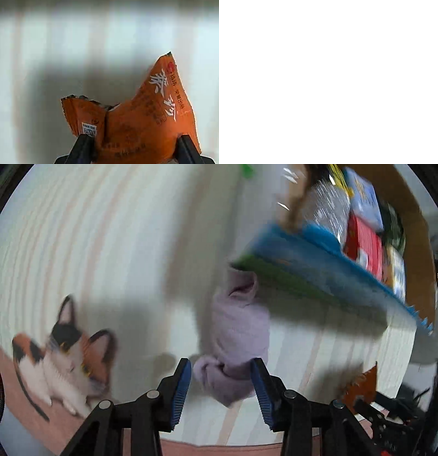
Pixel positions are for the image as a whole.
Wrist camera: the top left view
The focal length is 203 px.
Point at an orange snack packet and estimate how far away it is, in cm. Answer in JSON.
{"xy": [145, 127], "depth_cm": 10.9}
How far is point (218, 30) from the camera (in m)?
0.136
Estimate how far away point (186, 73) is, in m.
0.144
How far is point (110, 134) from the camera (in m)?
0.117
